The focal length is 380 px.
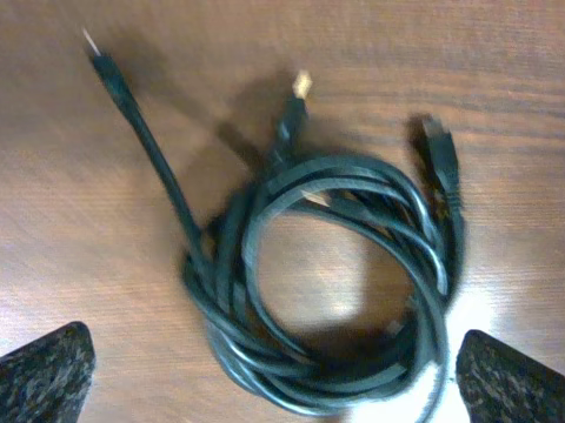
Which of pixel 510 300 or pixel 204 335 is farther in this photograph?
pixel 510 300

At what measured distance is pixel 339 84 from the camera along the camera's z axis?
0.179 m

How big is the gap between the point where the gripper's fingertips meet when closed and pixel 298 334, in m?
0.100

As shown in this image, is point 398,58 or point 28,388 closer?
point 28,388

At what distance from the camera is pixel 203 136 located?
0.172 metres

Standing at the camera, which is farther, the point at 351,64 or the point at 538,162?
the point at 538,162

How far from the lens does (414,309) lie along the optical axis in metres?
0.190

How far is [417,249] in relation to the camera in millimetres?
181

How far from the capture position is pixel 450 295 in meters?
0.190

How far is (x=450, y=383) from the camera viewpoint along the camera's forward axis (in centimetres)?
20.9

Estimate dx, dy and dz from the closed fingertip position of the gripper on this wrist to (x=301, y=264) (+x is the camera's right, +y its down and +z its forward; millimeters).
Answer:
(10, -8, 92)

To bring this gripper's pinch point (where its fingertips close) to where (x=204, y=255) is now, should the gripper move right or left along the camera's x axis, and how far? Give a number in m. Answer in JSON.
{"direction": "left", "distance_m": 0.035}

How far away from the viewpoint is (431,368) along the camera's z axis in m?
0.205

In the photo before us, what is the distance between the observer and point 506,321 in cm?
20.9

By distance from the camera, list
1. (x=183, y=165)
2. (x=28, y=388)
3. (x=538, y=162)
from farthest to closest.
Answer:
(x=538, y=162) > (x=183, y=165) > (x=28, y=388)

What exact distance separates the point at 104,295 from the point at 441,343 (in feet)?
0.529

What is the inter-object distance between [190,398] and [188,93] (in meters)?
0.146

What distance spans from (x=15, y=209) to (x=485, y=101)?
0.741ft

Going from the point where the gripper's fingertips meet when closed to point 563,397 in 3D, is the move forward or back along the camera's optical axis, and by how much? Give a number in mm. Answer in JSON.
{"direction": "back", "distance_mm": 31}

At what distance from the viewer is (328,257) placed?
0.619ft

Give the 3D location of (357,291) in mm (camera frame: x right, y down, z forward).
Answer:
(38, 41, 193)

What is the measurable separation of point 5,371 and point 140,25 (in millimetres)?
145

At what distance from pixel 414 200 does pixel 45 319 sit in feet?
0.581

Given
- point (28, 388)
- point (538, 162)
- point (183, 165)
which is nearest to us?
point (28, 388)

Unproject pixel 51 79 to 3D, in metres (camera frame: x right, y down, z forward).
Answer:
(-0.097, -0.056, 0.160)

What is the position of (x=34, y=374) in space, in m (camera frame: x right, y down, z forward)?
(-0.047, 0.031, 0.071)

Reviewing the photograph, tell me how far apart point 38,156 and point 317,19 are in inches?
5.38
